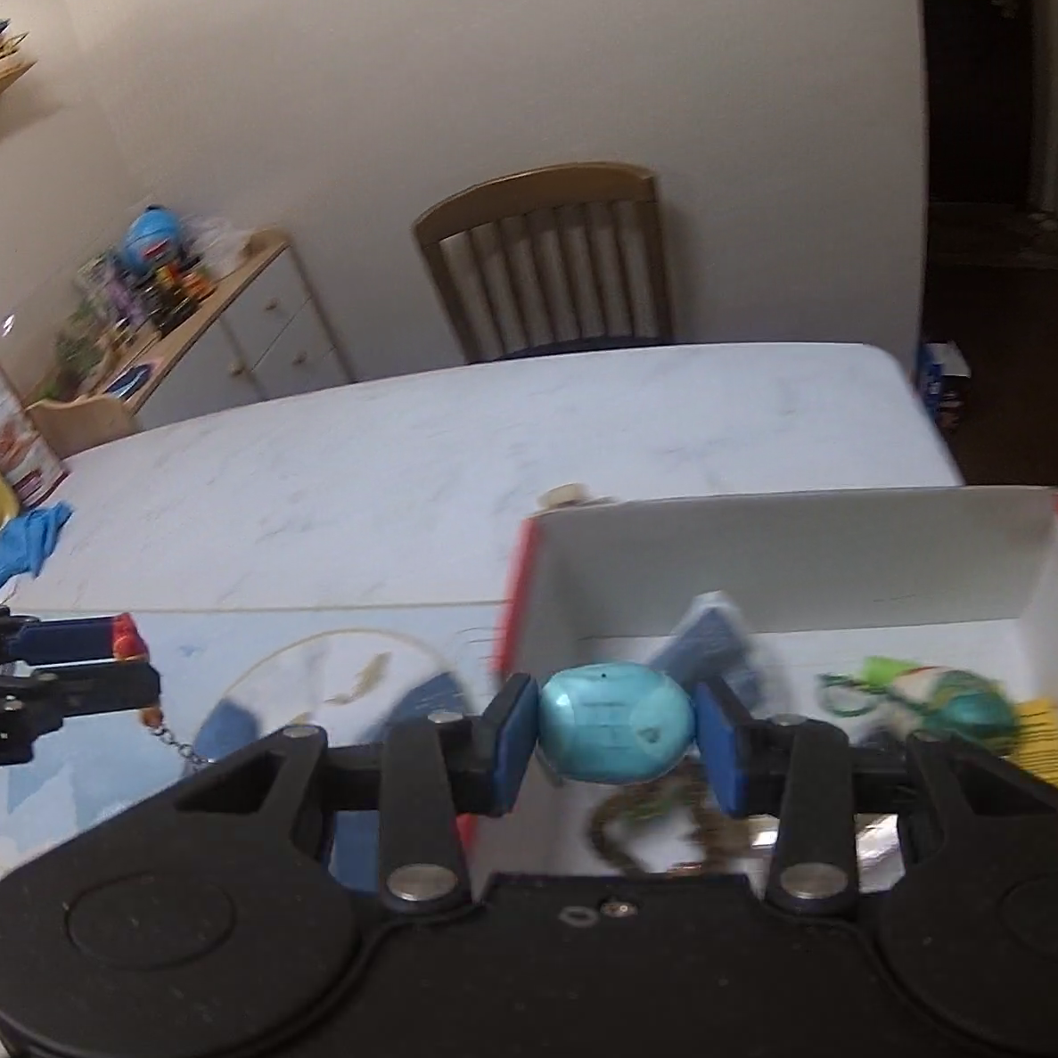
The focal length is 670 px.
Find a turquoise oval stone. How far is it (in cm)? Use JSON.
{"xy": [612, 722], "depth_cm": 12.2}
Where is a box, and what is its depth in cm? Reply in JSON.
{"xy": [993, 581], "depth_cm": 33.6}
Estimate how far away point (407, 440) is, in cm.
59.9
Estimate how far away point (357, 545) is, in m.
0.51
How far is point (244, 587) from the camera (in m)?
0.51
